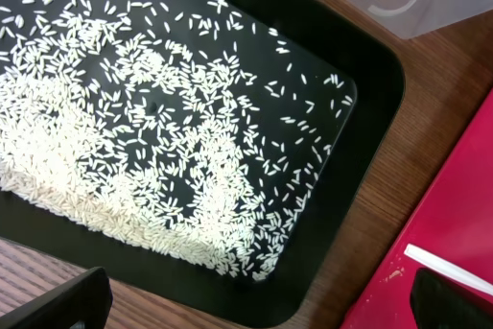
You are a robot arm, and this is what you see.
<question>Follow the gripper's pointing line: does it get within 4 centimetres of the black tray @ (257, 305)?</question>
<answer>no</answer>
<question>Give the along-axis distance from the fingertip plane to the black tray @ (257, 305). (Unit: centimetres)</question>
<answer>7.6 centimetres</answer>
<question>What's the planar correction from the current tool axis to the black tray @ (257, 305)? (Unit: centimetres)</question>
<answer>0.3 centimetres left, 9.7 centimetres down</answer>
